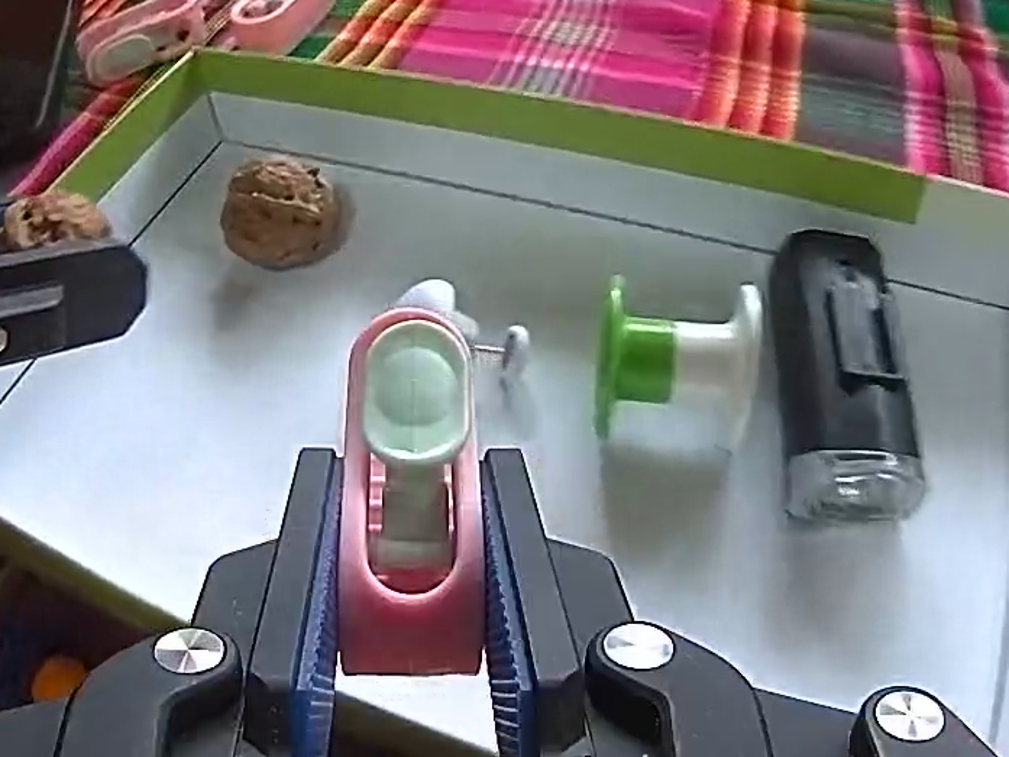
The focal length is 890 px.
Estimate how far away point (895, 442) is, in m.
0.15
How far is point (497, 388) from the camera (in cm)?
19.8
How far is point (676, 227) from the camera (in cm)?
22.0
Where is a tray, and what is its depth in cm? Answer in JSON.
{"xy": [128, 462], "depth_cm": 19.7}
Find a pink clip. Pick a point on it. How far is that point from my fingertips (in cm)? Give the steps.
Where the fingertips would meet: pixel (405, 500), depth ~ 12.9 cm
Pink clip: pixel (401, 620), depth ~ 10.3 cm
Forward = object depth - fingertip depth = 10.3 - 12.9 = -2.6 cm
Right of the fingertips ~ -0.1 cm
Down from the fingertips ~ 0.8 cm
Total distance = sqrt(forward**2 + right**2 + down**2) = sqrt((-2.6)**2 + (-0.1)**2 + 0.8**2) = 2.7 cm
